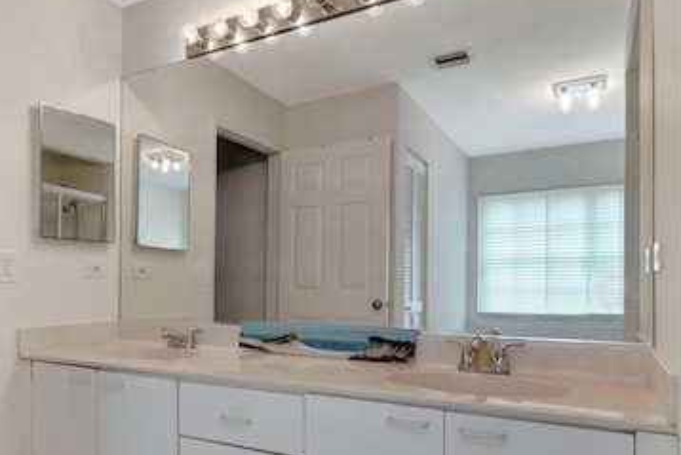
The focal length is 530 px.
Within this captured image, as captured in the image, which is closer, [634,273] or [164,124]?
[634,273]

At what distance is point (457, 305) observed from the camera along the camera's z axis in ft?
6.24

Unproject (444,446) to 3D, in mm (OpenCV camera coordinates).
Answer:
(244, 533, 1269)

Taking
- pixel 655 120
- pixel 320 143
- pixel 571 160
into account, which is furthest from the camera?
pixel 320 143

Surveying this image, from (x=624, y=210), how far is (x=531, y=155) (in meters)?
0.34

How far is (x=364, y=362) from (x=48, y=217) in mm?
1439

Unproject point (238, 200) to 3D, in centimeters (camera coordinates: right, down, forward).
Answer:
(-46, -11, 230)

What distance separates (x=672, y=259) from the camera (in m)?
1.28

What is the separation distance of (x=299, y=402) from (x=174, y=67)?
1734 mm

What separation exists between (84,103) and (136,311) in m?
0.98

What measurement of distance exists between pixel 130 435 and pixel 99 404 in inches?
6.9

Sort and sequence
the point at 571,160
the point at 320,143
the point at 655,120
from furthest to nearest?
1. the point at 320,143
2. the point at 571,160
3. the point at 655,120

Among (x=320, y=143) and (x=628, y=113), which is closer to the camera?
(x=628, y=113)

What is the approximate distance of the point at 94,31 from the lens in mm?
2416

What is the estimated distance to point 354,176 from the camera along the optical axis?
212 centimetres

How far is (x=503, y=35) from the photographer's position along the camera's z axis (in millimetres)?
1957

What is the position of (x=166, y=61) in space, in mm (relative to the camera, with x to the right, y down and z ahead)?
(-824, -761, 2456)

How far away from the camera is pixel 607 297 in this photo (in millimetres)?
1721

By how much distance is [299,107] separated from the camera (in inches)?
87.6

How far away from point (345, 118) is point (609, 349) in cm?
121

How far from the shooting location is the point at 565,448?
118cm

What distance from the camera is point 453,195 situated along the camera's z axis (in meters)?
2.02
